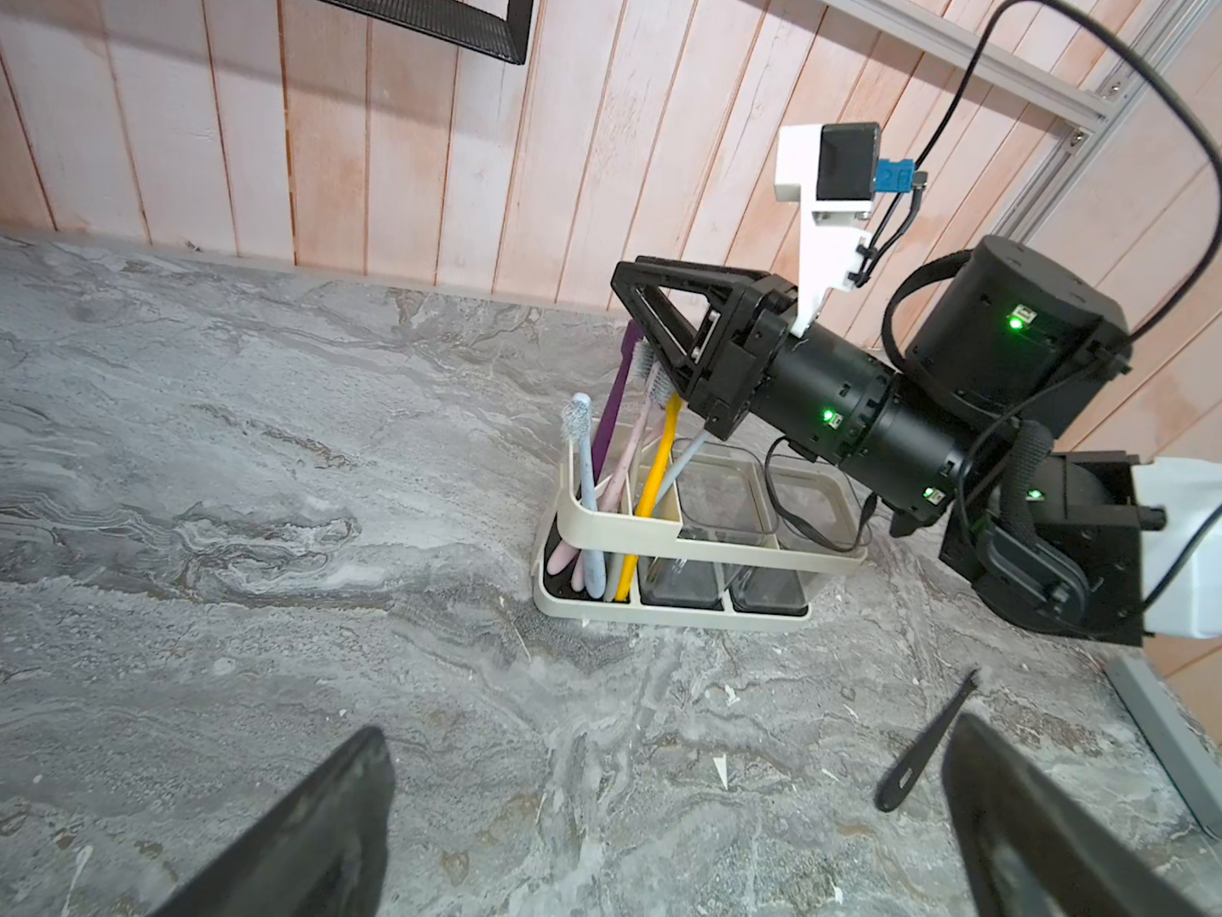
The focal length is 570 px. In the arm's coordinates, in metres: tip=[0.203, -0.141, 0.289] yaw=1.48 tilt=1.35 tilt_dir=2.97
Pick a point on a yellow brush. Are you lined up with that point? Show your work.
Yellow brush: at (645, 510)
Where the gripper would land if lowered straight down: below the picture
Error right in the picture ~ 0.044 m
Error up in the picture ~ 0.195 m
Picture right, in the arm's axes = (cos(yaw), sin(yaw)) = (cos(1.48), sin(1.48)) = (0.091, 0.996)
Picture up, in the arm's axes = (-sin(yaw), cos(yaw)) = (-0.996, 0.091)
Move = error right * picture right + error up * picture up = 0.044 * (0.091, 0.996) + 0.195 * (-0.996, 0.091) = (-0.190, 0.062) m
Target = tip + move = (0.203, -0.141) + (-0.190, 0.062) = (0.013, -0.079) m
Distance to move = sqrt((-0.190)**2 + 0.062**2) = 0.200 m
Lined up (within 0.02 m)? 0.200 >= 0.02, so no
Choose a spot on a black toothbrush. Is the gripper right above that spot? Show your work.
Black toothbrush: at (895, 787)
Where the gripper would land if lowered straight down: below the picture
Error right in the picture ~ 0.266 m
Error up in the picture ~ 0.109 m
Picture right, in the arm's axes = (cos(yaw), sin(yaw)) = (cos(1.48), sin(1.48)) = (0.091, 0.996)
Picture up, in the arm's axes = (-sin(yaw), cos(yaw)) = (-0.996, 0.091)
Move = error right * picture right + error up * picture up = 0.266 * (0.091, 0.996) + 0.109 * (-0.996, 0.091) = (-0.084, 0.275) m
Target = tip + move = (0.203, -0.141) + (-0.084, 0.275) = (0.119, 0.134) m
Distance to move = sqrt((-0.084)**2 + 0.275**2) = 0.288 m
Lined up (within 0.02 m)? 0.288 >= 0.02, so no
